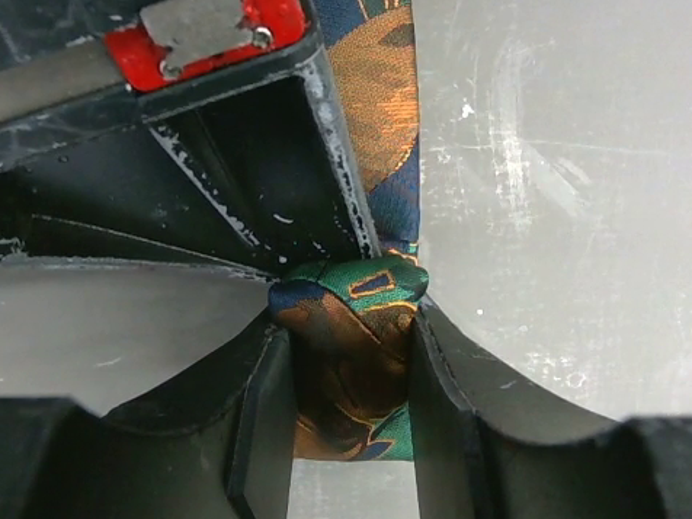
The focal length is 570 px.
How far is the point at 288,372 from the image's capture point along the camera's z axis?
0.103 meters

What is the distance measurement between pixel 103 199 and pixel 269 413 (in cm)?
4.6

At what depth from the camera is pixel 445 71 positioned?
0.459 ft

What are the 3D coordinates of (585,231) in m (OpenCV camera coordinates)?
(0.065, -0.008, 0.154)

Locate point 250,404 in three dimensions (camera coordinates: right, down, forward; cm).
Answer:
(-1.3, 2.0, 7.9)

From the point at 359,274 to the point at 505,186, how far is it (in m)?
0.052

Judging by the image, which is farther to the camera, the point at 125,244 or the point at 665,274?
the point at 665,274

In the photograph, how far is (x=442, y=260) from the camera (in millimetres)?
153

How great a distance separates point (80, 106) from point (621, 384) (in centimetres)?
16.2

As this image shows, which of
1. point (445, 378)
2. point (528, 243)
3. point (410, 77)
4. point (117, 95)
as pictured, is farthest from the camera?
point (528, 243)

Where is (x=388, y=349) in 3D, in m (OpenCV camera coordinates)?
(0.009, 0.019, 0.124)

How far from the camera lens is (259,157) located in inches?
3.82

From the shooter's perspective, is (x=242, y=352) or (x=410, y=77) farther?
(x=410, y=77)

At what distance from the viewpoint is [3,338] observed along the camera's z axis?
150 mm

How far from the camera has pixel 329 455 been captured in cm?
13.3

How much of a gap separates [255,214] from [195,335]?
0.192ft

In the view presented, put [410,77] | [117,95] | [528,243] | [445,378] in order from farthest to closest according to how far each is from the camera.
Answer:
[528,243], [410,77], [445,378], [117,95]

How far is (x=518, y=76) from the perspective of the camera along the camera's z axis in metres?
0.141

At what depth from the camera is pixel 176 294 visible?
0.150 m

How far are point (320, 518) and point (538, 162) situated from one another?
0.121 metres

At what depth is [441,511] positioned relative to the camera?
0.070 m

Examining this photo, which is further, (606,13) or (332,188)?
(606,13)

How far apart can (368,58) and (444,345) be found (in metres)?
0.068
